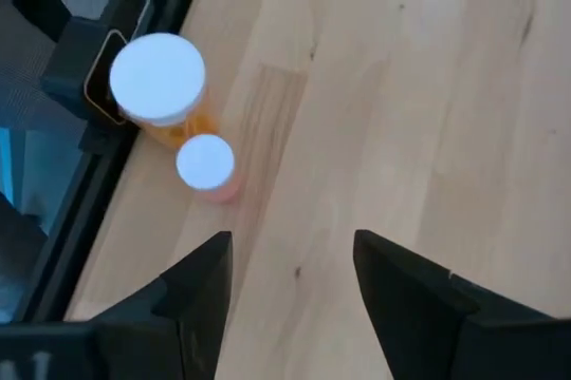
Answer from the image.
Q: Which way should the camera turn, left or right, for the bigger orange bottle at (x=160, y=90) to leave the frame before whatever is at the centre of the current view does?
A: Right.
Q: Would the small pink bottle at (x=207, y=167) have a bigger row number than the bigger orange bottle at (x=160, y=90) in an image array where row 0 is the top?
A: Yes.
